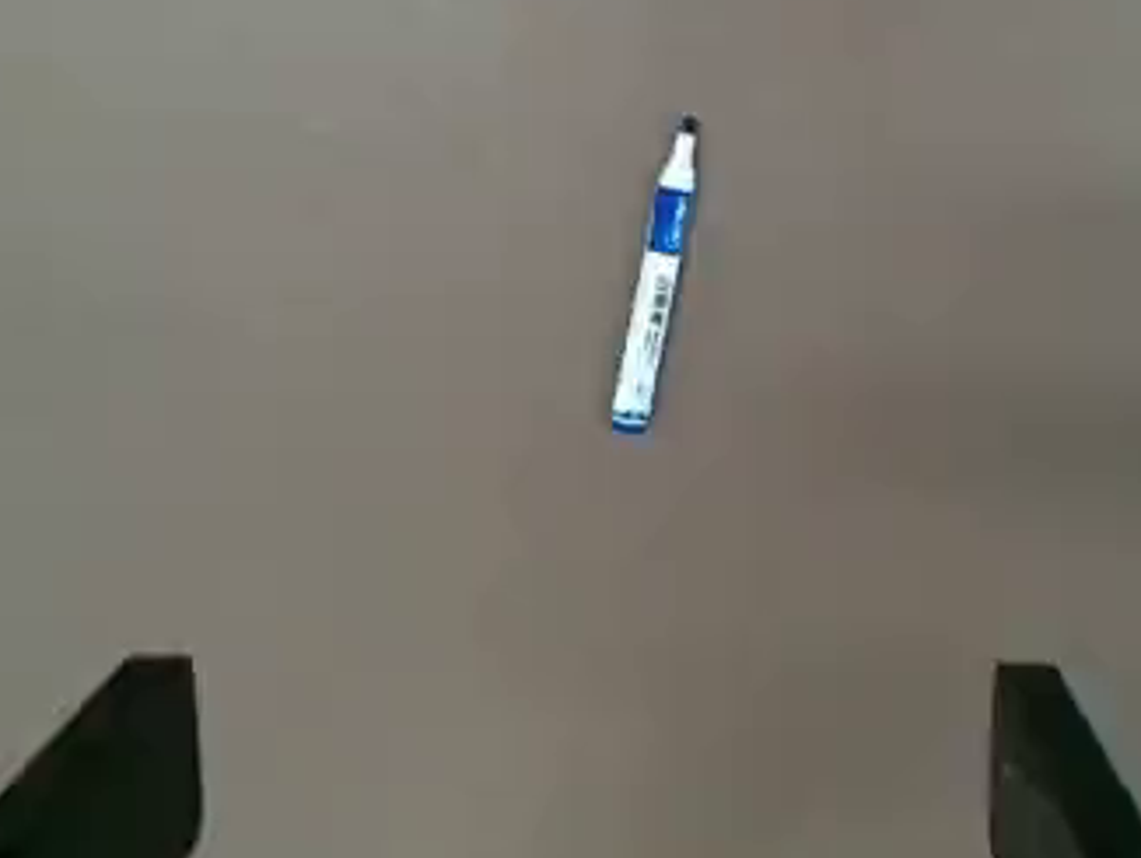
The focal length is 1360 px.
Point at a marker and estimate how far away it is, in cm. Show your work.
Position in the image: (659, 274)
Edge pixels: (628, 431), (689, 121)
Size in pixels = sqrt((689 - 628)^2 + (431 - 121)^2) = 316 px
Actual size: about 13.4 cm
Distance from the camera = focal length * actual size / size in pixels = 1360 * 13.4 / 316 = 57.7 cm
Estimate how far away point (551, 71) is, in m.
0.58
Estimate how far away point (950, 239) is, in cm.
57.9
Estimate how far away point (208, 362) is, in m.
0.60
